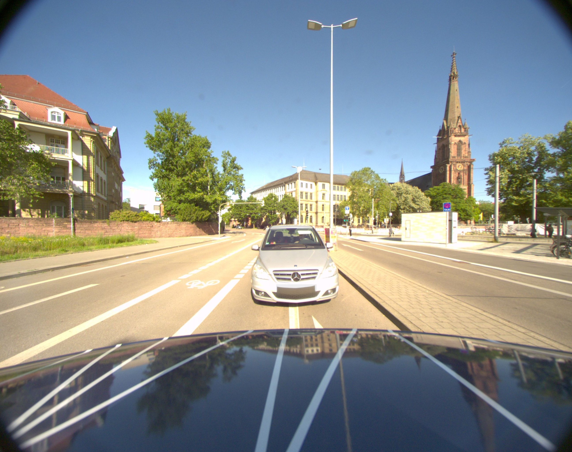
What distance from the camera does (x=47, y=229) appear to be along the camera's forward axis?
19008 millimetres

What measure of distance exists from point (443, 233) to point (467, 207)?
254ft

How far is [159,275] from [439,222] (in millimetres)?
20705

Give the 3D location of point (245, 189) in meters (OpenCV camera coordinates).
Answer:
(-7.29, -6.72, 34.87)

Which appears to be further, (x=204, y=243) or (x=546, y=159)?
(x=546, y=159)

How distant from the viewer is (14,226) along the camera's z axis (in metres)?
17.8

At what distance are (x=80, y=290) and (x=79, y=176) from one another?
3510 centimetres

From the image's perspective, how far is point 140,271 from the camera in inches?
323

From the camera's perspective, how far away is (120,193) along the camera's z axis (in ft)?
167

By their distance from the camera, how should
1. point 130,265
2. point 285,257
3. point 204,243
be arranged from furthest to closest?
point 204,243 > point 130,265 > point 285,257

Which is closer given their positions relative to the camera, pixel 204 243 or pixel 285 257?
pixel 285 257

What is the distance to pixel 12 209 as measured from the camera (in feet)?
84.8

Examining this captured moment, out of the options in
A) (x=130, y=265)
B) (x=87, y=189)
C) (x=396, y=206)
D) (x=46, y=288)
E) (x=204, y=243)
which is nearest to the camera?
(x=46, y=288)

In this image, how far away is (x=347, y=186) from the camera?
70.6m

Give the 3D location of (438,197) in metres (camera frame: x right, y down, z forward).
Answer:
(59.15, -11.98, 78.52)

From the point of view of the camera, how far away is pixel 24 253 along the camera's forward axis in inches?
424

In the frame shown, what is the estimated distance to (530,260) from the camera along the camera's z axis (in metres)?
9.75

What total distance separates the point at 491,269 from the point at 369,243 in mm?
11111

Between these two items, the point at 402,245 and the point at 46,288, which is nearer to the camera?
the point at 46,288

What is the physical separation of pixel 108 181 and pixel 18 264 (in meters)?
39.8

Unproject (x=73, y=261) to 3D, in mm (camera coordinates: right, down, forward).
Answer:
(-10549, 1648, 9908)

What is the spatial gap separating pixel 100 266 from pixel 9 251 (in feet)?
17.6

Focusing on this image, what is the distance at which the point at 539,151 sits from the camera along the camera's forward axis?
40.4m
